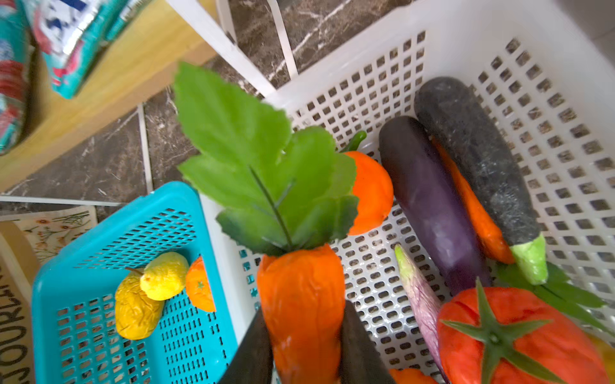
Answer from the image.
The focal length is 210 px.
Q1. Someone directly behind the camera, looking where it looks, wants to face the tomato at 519,339. Should they turn right or left?
A1. right

Q2. To swap the orange carrot at 301,299 and the tomato at 519,339, which way should someone at the camera slide the tomato at 519,339, left or right?
A2. left

Q3. If depth is the z coordinate along the optical axis, pointing away from the lens, is the depth of the orange carrot at 301,299 lower than that of the tomato at 519,339?
A3. yes

